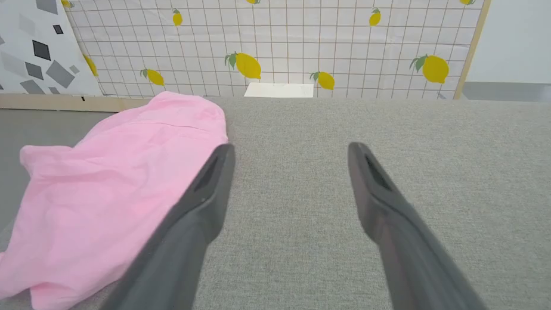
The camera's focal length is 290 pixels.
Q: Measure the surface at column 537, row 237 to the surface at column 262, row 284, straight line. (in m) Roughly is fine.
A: 0.23 m
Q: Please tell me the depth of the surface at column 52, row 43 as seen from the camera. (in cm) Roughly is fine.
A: 99 cm
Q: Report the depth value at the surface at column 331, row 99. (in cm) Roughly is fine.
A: 46 cm
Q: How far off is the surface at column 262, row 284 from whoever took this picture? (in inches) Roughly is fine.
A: 9 in
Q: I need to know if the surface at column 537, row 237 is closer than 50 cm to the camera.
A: Yes
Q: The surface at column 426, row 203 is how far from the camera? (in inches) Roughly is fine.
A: 11 in
